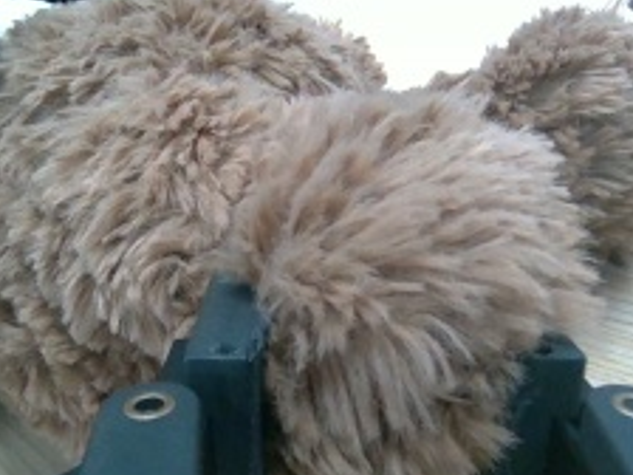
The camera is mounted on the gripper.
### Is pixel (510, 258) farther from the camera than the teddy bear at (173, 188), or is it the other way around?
teddy bear at (173, 188)

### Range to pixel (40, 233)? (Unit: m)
0.11

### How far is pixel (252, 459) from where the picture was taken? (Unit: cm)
7

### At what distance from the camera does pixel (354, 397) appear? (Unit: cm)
8

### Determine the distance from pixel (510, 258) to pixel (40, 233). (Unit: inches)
3

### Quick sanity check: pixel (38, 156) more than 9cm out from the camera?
yes

